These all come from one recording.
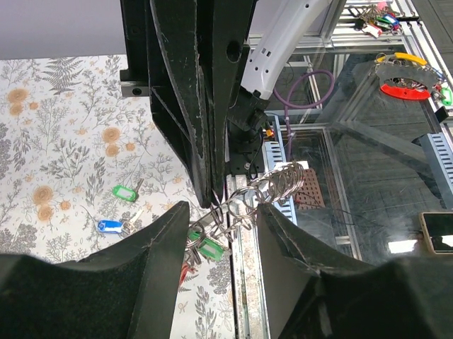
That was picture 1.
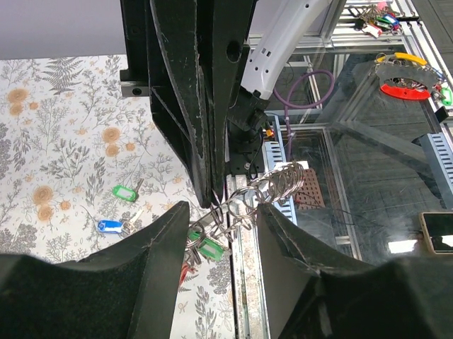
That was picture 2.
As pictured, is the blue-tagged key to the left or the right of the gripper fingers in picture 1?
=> Left
